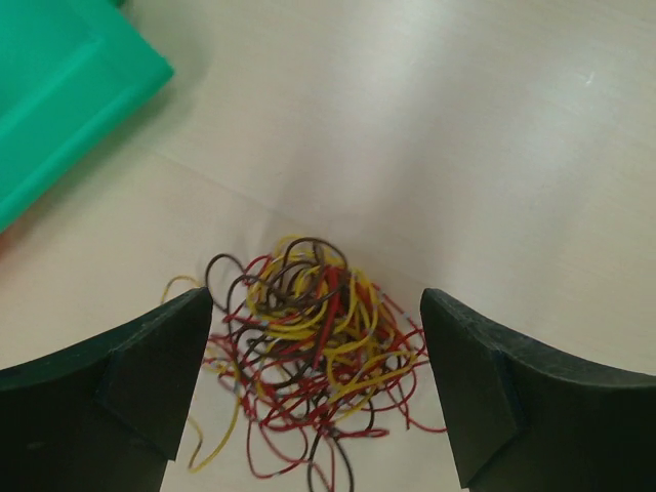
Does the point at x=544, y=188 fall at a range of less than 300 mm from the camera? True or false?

True

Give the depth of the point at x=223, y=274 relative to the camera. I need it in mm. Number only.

201

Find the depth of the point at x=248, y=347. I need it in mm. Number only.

201

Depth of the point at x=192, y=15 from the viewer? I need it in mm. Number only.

184

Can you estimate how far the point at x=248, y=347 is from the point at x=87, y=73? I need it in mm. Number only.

137

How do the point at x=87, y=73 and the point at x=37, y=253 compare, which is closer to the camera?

point at x=87, y=73

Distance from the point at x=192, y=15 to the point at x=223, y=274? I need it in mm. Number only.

122

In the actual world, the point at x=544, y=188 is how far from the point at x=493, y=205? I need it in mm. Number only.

23

